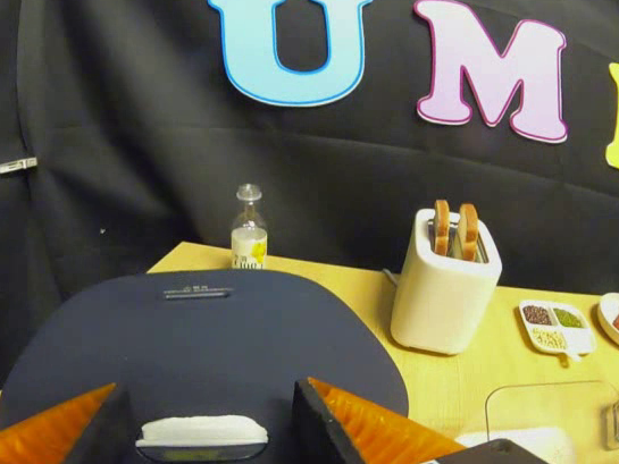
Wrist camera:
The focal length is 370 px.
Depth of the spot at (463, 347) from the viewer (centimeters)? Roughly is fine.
48 centimeters.

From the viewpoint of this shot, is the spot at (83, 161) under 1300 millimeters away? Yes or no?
Yes.

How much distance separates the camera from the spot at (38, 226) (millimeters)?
750 millimeters.

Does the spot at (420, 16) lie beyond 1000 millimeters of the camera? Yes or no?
No.

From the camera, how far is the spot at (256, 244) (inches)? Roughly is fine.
23 inches.

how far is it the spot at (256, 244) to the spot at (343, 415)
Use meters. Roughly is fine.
0.49 meters.

